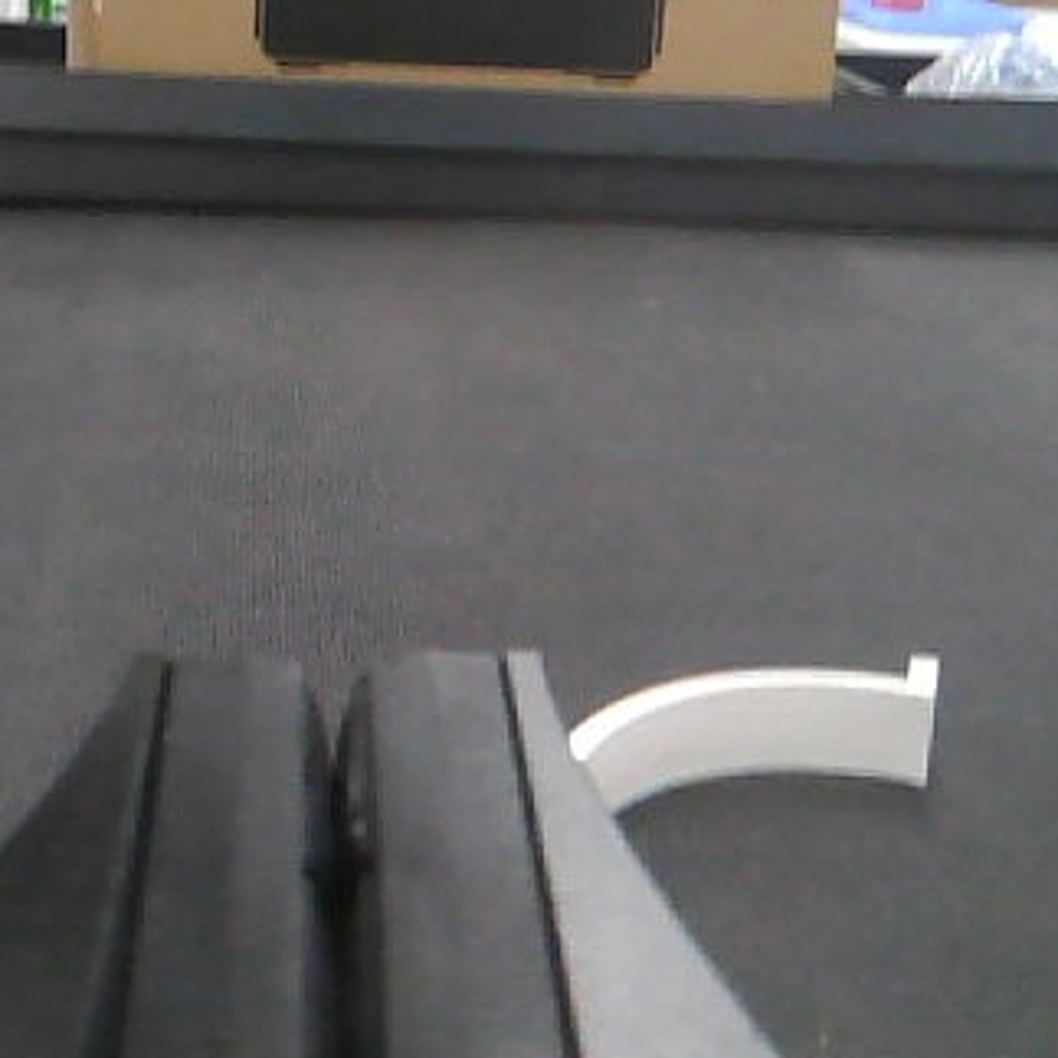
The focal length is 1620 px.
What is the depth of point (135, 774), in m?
0.097
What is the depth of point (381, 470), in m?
0.604
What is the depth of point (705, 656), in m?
0.481
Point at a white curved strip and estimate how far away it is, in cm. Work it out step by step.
Pixel: (745, 718)
Edges: (751, 669), (760, 770)
Apparent span = sqrt((760 - 751)^2 + (770 - 669)^2) = 101 px
Real span: about 2.7 cm
Depth = focal length * real span / apparent span = 1620 * 2.7 / 101 = 43.3 cm
